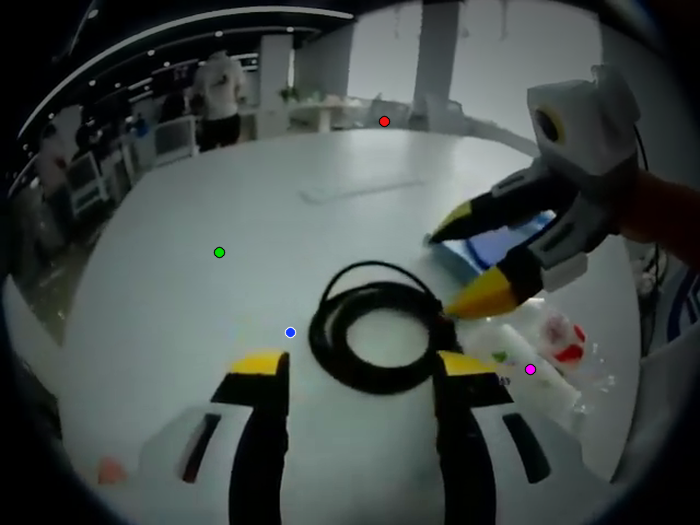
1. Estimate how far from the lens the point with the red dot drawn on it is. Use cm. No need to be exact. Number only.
239
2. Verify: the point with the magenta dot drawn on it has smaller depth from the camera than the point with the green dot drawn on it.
Yes.
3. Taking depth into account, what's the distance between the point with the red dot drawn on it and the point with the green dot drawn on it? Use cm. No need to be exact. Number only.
272
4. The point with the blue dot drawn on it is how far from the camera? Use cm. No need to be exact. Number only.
18
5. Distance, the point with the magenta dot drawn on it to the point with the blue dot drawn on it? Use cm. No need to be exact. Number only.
18
